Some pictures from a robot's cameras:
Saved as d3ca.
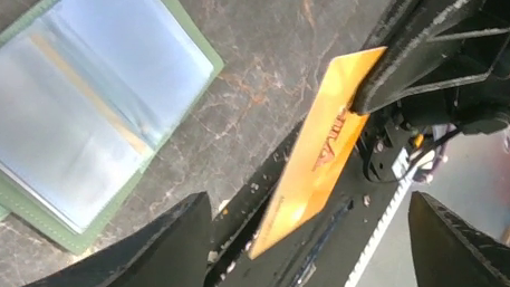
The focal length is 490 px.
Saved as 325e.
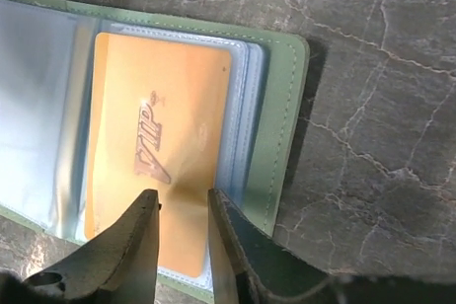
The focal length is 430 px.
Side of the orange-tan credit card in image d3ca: right.
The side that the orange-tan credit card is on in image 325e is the left.
